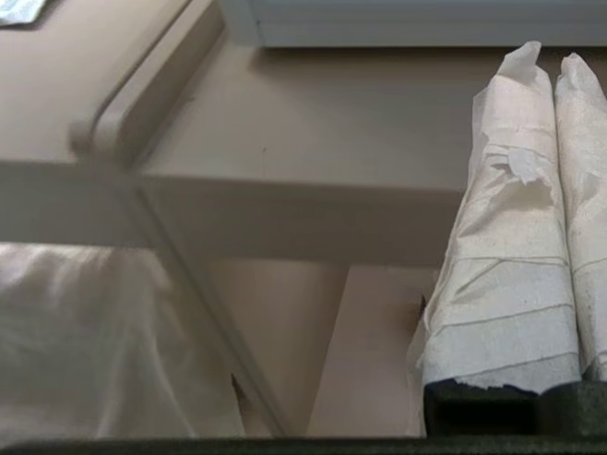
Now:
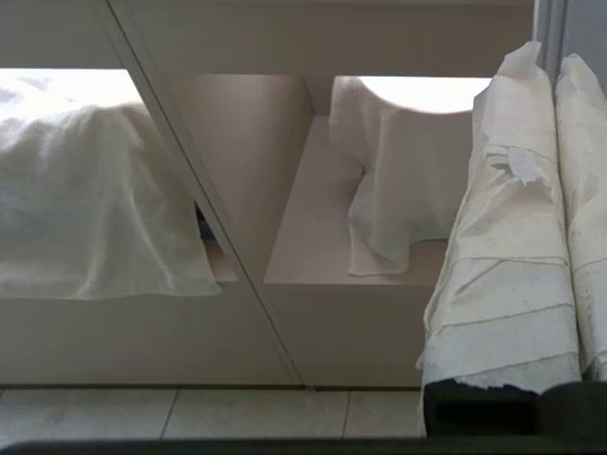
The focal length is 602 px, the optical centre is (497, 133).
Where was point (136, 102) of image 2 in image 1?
hidden
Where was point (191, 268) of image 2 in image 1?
[219, 424]
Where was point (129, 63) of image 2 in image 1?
[160, 245]
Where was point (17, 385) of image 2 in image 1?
out of view
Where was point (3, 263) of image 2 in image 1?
[1, 406]
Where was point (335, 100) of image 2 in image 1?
hidden
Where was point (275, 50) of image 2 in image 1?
[349, 244]
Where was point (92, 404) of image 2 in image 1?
out of view
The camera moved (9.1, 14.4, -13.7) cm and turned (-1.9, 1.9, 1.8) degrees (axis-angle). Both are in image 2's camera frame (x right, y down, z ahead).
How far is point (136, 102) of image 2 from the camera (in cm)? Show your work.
Match in image 1: hidden, so can't triangulate
Estimated depth ≈ 79.6 cm
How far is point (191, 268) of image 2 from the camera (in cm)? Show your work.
Match in image 1: (219, 424)
Lens distortion: small
Without the rotation = (219, 424) rotated by (1.9, -1.9, -1.8) degrees = (208, 413)
Parallax in y = 413 - 268 = 145 px
Pixels from centre = 413 - 133 = 280 px
Depth = (focal length · move down - pixels from centre · move ahead) / parallax = (602 · 14.4 - 280 · (-13.7)) / 145 = (8668.8 - (-3836)) / 145 = 12504.8 / 145 = 86.2 cm
